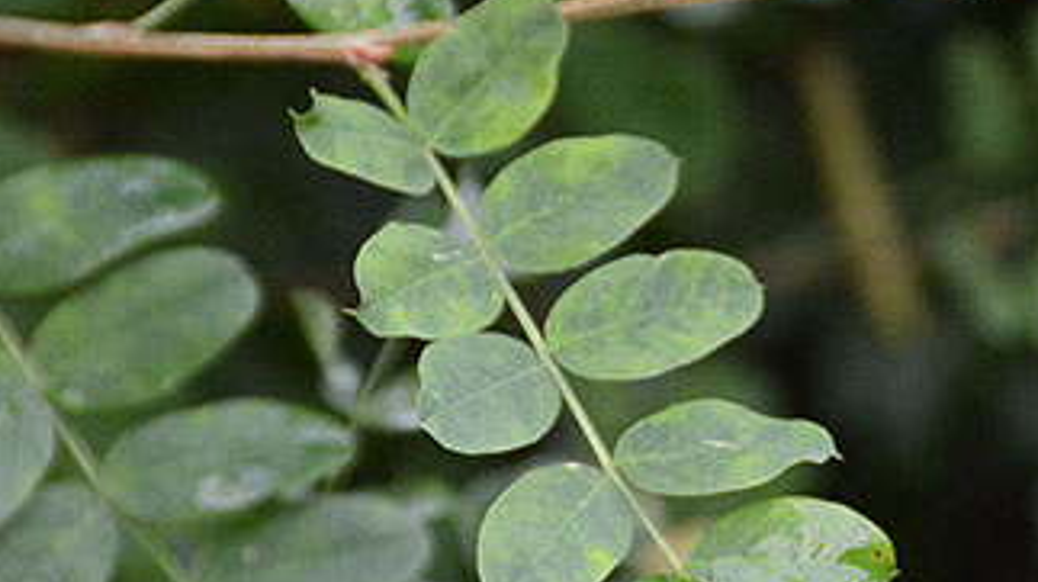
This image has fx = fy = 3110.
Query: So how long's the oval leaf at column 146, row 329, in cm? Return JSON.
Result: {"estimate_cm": 2.7}
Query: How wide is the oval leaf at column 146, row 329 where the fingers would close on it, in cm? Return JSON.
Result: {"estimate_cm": 1.5}
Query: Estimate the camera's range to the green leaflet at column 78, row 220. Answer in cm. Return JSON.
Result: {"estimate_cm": 36.2}
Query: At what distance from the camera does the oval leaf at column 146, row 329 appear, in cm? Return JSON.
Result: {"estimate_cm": 36.2}
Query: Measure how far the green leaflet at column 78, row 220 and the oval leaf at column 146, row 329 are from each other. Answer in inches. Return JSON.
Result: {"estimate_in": 0.6}
